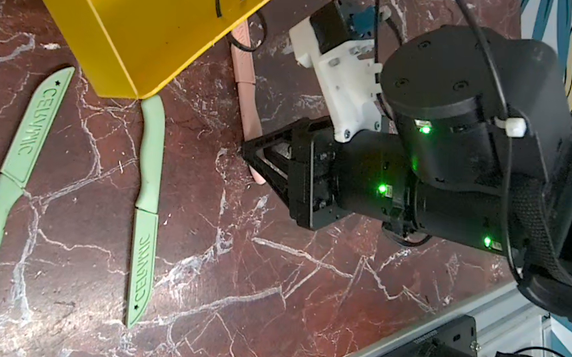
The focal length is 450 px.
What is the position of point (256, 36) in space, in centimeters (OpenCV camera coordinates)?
(-3.0, -12.4, 41.1)

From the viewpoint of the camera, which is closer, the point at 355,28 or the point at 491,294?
the point at 355,28

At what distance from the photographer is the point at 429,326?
62.8 cm

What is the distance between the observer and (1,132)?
267 millimetres

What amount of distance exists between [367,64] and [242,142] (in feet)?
0.451

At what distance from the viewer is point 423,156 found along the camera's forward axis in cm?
25.5

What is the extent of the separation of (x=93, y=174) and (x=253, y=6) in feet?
0.553

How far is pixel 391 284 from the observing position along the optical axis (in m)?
0.572

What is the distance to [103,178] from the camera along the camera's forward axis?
322 mm

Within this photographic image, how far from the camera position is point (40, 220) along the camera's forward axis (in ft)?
0.957

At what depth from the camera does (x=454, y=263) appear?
66.0 centimetres

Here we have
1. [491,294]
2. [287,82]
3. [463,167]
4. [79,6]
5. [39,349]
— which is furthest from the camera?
[491,294]

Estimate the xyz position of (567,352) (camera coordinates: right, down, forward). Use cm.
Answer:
(41.0, 24.1, 84.2)

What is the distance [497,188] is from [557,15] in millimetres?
618

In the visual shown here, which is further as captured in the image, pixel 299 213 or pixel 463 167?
pixel 299 213

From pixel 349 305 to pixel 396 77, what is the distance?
0.325 metres

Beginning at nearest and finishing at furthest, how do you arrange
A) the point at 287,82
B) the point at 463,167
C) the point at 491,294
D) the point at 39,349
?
the point at 463,167 → the point at 39,349 → the point at 287,82 → the point at 491,294

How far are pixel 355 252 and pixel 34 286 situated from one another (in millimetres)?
338

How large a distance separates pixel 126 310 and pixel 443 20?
19.75 inches

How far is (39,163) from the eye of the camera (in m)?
0.287

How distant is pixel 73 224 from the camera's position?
30.9cm

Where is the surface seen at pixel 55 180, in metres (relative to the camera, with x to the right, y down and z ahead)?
(-0.166, 0.003, 0.296)

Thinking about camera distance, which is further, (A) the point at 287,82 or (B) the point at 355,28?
(A) the point at 287,82
